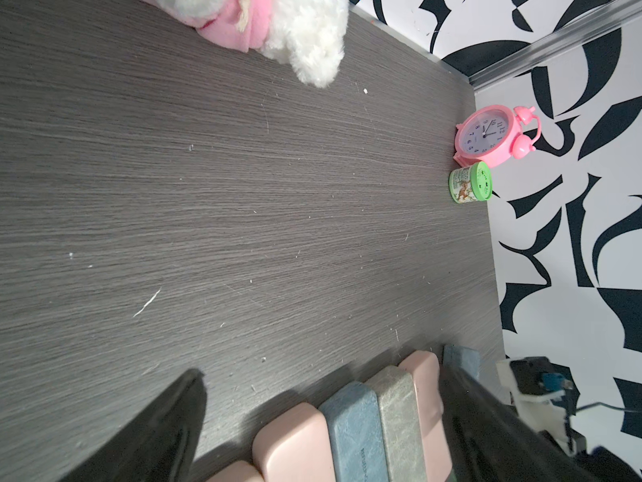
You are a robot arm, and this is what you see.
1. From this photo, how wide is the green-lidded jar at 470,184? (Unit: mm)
About 79 mm across.
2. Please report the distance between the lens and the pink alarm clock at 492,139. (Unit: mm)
I'd estimate 497 mm.
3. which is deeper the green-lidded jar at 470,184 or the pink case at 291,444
Farther: the green-lidded jar
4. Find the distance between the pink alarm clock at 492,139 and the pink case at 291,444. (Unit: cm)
Estimated: 54.6 cm.
